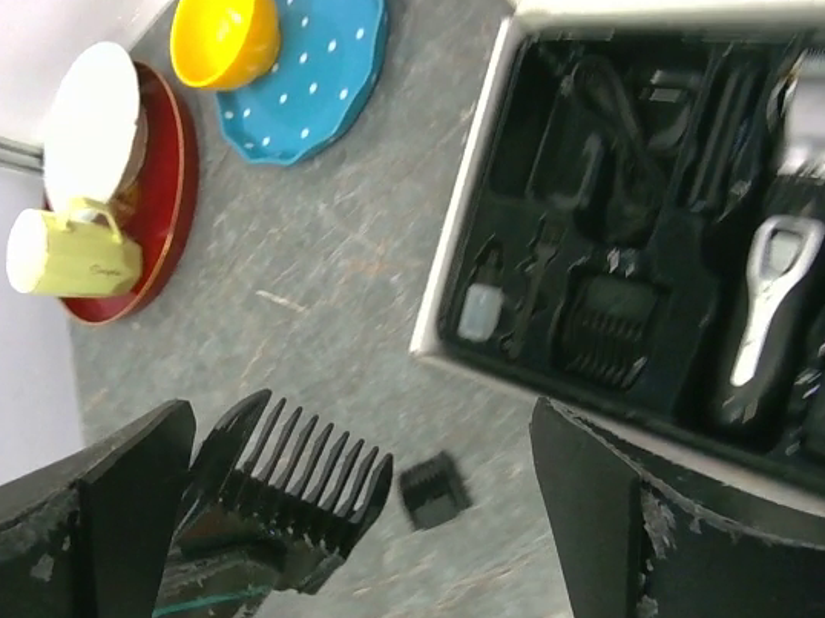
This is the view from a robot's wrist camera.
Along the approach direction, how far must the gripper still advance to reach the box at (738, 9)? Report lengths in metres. 0.210 m
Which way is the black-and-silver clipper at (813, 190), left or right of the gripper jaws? right
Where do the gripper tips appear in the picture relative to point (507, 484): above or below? above
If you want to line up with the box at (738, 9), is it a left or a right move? right
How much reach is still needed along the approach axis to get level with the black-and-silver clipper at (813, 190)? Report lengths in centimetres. 13.5 cm
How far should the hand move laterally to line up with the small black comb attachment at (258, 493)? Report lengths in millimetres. 25 mm to the left
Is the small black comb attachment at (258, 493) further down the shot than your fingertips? yes
